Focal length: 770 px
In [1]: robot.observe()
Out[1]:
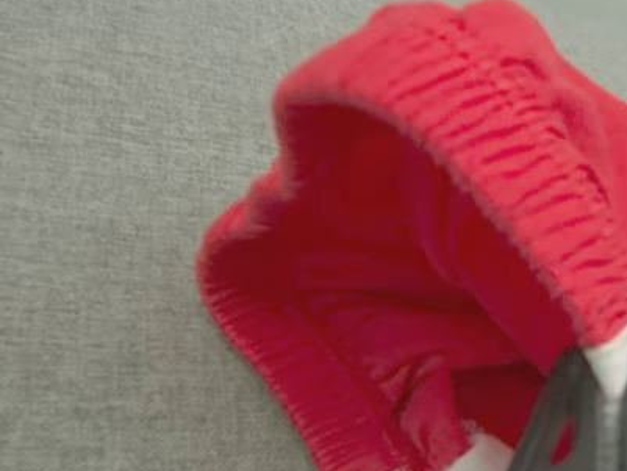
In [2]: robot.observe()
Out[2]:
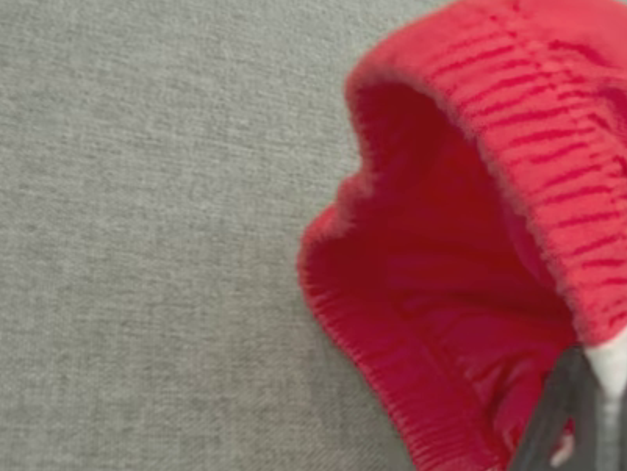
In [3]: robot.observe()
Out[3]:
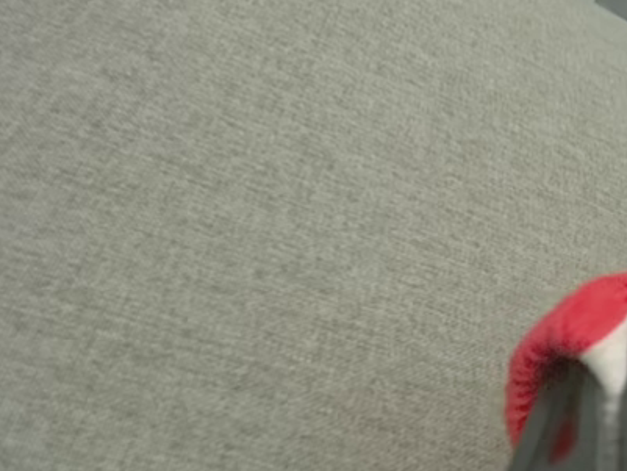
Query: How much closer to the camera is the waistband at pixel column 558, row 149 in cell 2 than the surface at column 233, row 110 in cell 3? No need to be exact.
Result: 10cm.
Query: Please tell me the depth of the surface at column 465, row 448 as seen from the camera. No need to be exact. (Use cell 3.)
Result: Approximately 15cm.
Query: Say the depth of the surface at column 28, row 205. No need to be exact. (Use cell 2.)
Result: Approximately 18cm.
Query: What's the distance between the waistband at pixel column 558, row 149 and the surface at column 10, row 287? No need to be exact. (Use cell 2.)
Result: Approximately 11cm.
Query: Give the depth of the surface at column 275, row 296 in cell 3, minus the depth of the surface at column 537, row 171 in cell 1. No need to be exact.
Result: 7cm.
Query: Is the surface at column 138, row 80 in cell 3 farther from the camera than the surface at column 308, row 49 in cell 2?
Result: Nope.
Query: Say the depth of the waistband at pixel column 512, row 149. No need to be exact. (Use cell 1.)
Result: Approximately 9cm.
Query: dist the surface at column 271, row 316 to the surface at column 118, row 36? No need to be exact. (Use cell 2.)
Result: Approximately 9cm.
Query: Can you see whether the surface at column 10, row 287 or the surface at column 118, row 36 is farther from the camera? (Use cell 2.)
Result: The surface at column 118, row 36.
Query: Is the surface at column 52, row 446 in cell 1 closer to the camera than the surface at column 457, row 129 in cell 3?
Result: Yep.
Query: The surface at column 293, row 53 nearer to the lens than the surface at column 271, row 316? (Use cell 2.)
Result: Nope.
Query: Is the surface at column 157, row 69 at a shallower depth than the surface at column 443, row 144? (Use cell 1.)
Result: Nope.
